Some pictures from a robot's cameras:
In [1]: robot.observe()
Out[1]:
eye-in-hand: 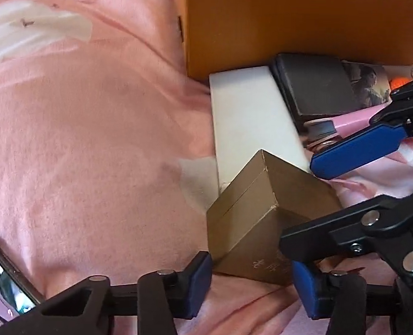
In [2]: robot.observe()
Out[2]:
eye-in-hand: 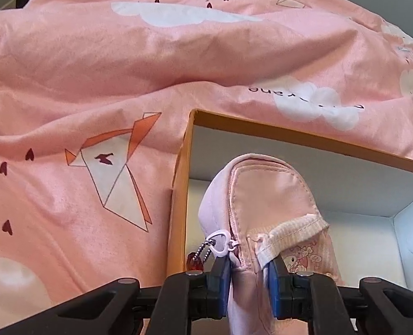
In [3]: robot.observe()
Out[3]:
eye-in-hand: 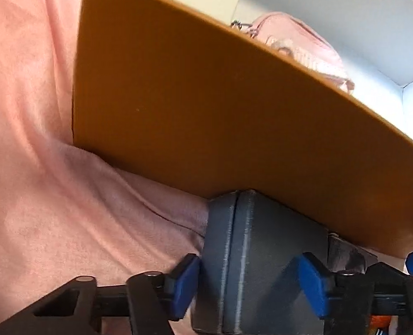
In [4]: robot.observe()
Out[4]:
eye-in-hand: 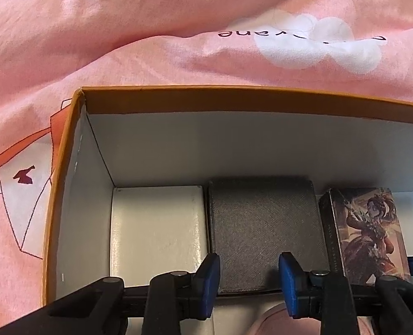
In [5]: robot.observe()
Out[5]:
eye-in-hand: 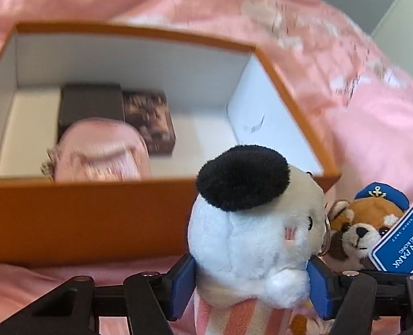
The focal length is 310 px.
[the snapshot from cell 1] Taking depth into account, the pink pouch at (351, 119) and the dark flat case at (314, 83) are 0.069 m apart.
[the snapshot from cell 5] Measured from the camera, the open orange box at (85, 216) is 0.191 m away.
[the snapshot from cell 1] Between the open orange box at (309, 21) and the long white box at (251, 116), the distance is 0.108 m.
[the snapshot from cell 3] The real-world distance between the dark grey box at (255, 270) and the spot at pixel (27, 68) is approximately 0.152 m.
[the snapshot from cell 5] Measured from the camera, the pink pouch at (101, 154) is 0.255 m away.
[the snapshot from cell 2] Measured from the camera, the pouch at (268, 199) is 0.157 m away.
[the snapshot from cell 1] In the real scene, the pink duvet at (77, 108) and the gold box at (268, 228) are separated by 0.126 m, point to point.
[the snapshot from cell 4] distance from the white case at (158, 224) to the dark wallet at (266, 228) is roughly 0.066 m
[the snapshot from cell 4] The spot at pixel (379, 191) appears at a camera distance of 0.206 m.
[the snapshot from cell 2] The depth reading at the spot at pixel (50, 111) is 0.307 m.
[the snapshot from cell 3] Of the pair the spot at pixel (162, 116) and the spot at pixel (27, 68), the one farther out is the spot at pixel (27, 68).
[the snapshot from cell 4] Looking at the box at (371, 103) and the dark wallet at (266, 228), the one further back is the dark wallet.
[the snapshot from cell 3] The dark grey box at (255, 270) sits 0.131 m from the camera.
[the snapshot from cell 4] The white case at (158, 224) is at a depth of 0.186 m.
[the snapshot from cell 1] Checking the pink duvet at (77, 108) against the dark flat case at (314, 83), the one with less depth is the pink duvet.
